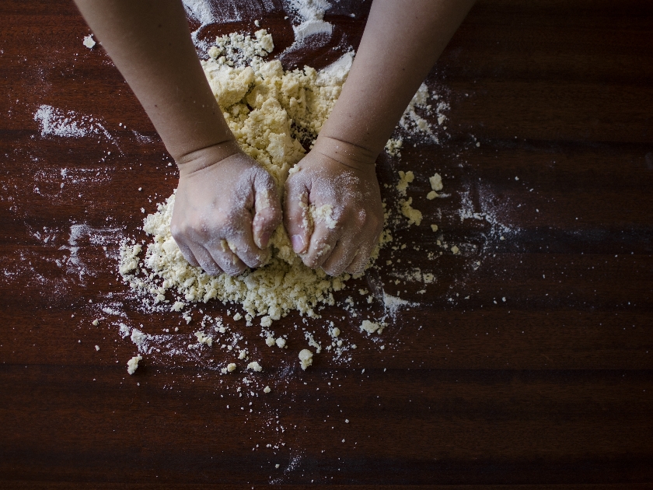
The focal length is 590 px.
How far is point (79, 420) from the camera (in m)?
0.473
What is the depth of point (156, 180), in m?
0.496
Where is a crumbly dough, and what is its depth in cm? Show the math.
Location: (276, 148)
Endpoints: (225, 300), (269, 34)
Span in pixels = sqrt((269 - 225)^2 + (300 - 34)^2) = 270 px
Real span ≈ 22.0 cm
Depth = focal length * real span / span in pixels = 590 * 22.0 / 270 = 48.1 cm
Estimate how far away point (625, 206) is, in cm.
51.3
